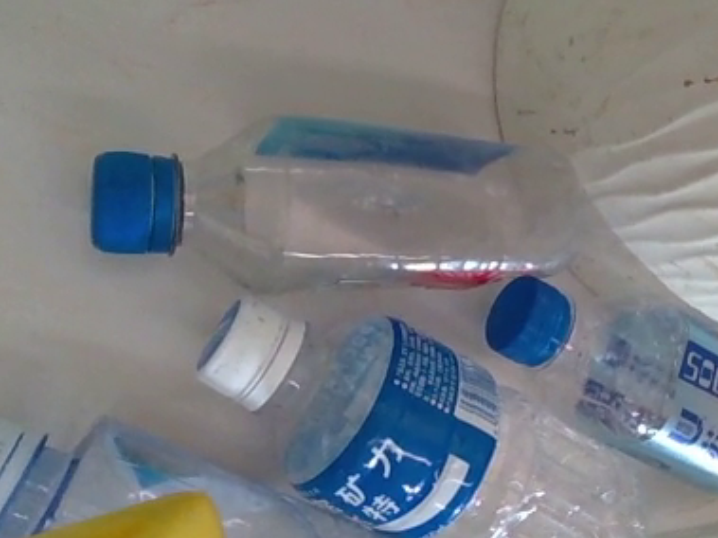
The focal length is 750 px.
### With only leftward moves allowed in the camera's view, which of the blue-labelled bottle at (645, 377) or the blue-capped bottle at (304, 201) should be moved to close the gap between them?
the blue-labelled bottle

### Suppose the blue-capped bottle at (304, 201) was accidentally set down in the blue-labelled bottle at (645, 377)'s spot. To return it, should it go left or right in this view?
left

